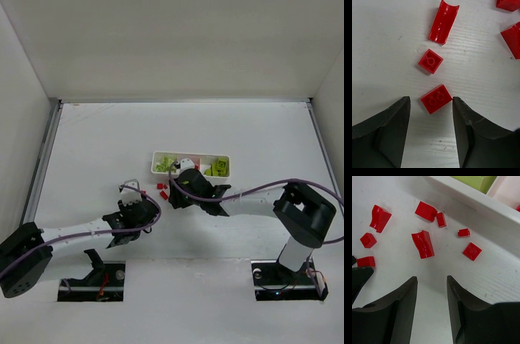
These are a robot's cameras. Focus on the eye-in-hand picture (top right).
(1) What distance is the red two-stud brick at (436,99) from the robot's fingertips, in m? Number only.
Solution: 0.003
